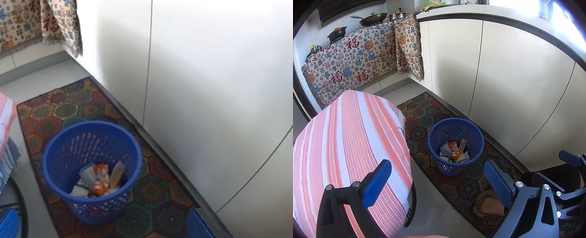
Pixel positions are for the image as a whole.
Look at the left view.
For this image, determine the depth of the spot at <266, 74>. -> 30.6 centimetres
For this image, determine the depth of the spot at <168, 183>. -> 71.1 centimetres
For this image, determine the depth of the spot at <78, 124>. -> 54.6 centimetres
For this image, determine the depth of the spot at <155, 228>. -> 58.4 centimetres
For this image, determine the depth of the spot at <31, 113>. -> 91.5 centimetres
